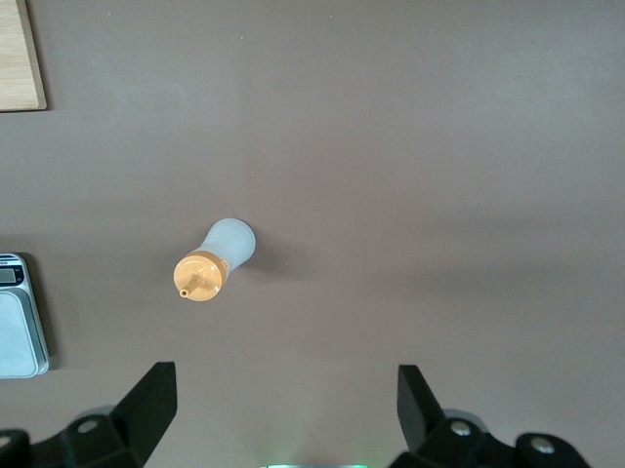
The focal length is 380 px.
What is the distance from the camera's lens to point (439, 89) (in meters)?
0.50

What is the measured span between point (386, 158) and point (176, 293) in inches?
14.77

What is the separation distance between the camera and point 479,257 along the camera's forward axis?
556 millimetres

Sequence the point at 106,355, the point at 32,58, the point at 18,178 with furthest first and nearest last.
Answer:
the point at 106,355 → the point at 18,178 → the point at 32,58

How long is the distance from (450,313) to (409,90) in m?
0.33

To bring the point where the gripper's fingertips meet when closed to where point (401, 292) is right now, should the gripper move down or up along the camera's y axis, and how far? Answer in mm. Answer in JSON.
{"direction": "down", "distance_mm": 28}

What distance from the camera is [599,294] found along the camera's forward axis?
0.57 metres

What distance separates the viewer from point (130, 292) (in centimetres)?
58.5

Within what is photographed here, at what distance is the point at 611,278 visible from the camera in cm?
56.0

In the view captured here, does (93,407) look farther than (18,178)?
Yes

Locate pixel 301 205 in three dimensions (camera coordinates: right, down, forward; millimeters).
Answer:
(-19, -44, 544)

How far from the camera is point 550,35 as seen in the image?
1.578 ft

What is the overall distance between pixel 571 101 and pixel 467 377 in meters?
0.43

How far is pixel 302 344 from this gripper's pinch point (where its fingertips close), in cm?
45.1

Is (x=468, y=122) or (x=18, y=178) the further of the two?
(x=18, y=178)

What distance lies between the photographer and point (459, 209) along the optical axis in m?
0.54

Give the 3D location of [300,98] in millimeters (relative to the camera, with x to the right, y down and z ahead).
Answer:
(-20, -184, 508)

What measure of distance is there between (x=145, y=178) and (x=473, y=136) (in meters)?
0.46

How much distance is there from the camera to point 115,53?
49.9 centimetres

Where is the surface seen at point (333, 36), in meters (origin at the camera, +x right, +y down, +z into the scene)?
(0.024, -0.259, 0.487)

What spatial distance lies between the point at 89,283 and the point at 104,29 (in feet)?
1.20

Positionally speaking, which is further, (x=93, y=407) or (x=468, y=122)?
(x=93, y=407)

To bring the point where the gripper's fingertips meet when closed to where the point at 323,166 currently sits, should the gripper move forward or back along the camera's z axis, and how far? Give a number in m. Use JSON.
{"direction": "forward", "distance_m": 0.365}

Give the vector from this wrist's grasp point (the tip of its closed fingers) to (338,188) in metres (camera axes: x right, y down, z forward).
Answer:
(0.044, -0.126, 0.372)

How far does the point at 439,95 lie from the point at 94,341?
646 mm

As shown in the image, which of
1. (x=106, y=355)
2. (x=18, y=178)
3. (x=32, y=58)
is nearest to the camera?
(x=32, y=58)

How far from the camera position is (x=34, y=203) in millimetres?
553
